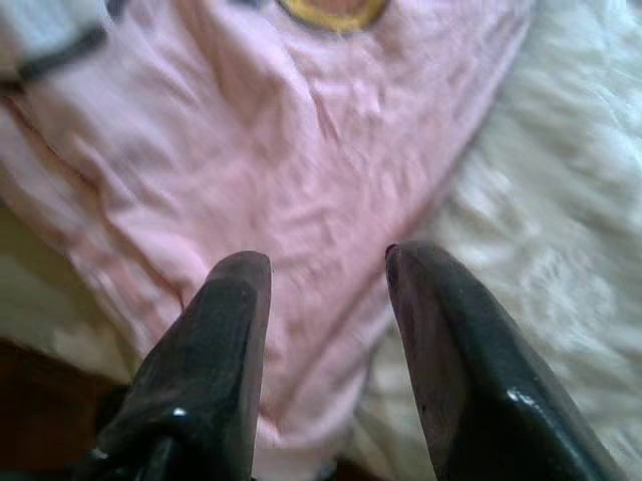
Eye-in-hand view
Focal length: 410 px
**If I'm looking through this camera, how far away is the surface at x=206, y=101?
[A] 236 mm [B] 420 mm [C] 132 mm**
A

**Q: distance between the surface at x=592, y=109 and the surface at x=520, y=299?
[A] 82 mm [B] 243 mm [C] 418 mm [D] 141 mm**
D

**Say the depth of the surface at x=592, y=109.
[A] 487 mm [B] 148 mm [C] 81 mm [D] 268 mm**
D

**Quick check: how far is the surface at x=382, y=462 from the surface at x=280, y=22?
[A] 196 mm [B] 285 mm [C] 134 mm**
B

